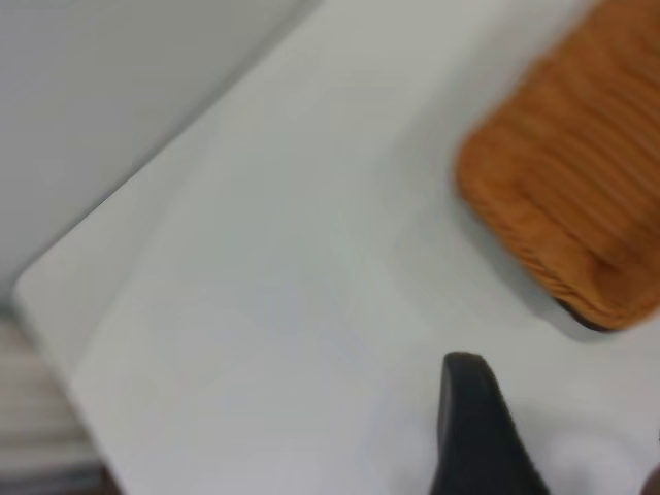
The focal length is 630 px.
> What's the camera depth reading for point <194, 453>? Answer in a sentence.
The picture puts point <194, 453> at a depth of 67.2cm.
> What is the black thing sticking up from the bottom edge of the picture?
A gripper finger
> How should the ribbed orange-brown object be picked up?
Grip it gently by an edge so its ribbed surface isn't crushed.
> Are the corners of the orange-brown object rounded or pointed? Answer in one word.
Rounded
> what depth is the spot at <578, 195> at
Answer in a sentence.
The spot at <578, 195> lies at roughly 57.2cm from the camera.
